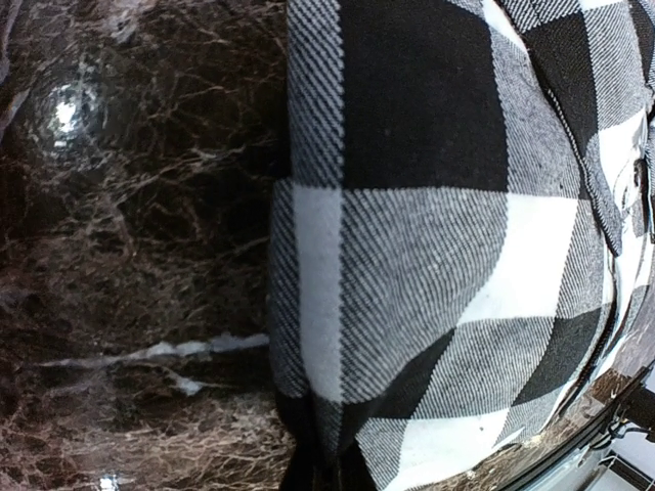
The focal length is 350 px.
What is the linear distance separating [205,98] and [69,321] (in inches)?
2.75

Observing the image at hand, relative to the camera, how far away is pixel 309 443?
71 millimetres

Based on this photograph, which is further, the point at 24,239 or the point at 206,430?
the point at 206,430

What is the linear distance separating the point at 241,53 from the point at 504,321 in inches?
3.84

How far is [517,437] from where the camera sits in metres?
0.113

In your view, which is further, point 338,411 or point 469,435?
point 469,435

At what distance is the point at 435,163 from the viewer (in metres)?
0.057

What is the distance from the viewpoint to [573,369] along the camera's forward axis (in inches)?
4.30

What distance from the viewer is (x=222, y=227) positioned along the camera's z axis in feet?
0.292

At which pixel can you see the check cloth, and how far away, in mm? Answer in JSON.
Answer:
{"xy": [440, 255], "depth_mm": 61}

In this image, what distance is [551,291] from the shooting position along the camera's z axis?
8.5 centimetres

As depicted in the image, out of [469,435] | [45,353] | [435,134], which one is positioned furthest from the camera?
[469,435]

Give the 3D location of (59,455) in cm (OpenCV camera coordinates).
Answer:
(-9.1, 7.3, 8.4)

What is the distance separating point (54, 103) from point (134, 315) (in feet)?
0.195

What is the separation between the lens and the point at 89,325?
8.1cm

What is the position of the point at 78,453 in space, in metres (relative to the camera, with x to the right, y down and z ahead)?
(-0.083, 0.072, 0.087)

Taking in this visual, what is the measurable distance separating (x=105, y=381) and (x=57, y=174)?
0.060m

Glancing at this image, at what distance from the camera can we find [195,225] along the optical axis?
0.086 m
